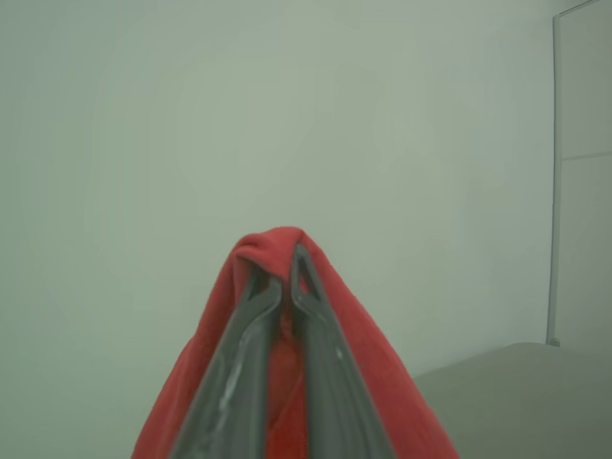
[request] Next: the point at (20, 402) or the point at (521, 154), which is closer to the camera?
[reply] The point at (20, 402).
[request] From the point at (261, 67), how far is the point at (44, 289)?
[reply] 22.3 in.
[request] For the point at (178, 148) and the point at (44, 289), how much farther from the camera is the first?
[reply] 4.3 in.
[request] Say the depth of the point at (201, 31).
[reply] 22.0 in.
